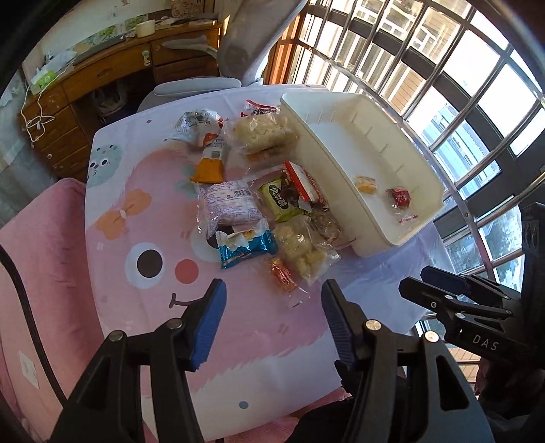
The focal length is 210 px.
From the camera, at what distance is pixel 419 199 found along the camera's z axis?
0.38 m

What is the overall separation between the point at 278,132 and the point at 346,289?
261mm

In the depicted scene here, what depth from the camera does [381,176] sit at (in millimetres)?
399

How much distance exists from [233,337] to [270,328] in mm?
50

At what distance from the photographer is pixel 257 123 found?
0.29m

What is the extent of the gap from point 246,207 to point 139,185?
7.83 inches

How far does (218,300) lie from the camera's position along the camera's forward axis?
104 mm

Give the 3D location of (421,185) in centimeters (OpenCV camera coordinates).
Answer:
(32.4, -9.9, 36.0)

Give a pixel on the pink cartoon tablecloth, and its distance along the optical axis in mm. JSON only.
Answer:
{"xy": [143, 238], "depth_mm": 272}

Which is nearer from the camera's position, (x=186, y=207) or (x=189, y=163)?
(x=186, y=207)

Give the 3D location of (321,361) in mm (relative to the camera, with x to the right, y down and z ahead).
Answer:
(70, 181, 247)

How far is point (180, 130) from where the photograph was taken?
0.28 m

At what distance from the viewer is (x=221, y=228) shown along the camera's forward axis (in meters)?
0.29

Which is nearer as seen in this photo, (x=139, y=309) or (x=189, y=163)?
(x=139, y=309)

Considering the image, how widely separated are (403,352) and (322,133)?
1.455 feet

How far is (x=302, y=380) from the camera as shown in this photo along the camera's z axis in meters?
0.23

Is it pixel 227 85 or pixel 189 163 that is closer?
pixel 189 163

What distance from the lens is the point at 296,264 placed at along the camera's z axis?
0.888 feet
